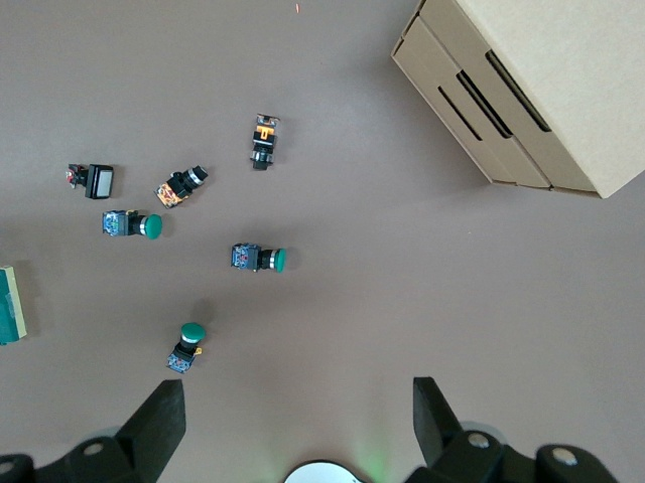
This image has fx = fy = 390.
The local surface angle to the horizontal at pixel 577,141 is 3 degrees.
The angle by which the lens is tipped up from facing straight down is 12 degrees.
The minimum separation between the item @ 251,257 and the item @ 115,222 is 11.2 cm.
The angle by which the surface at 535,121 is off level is 89 degrees.
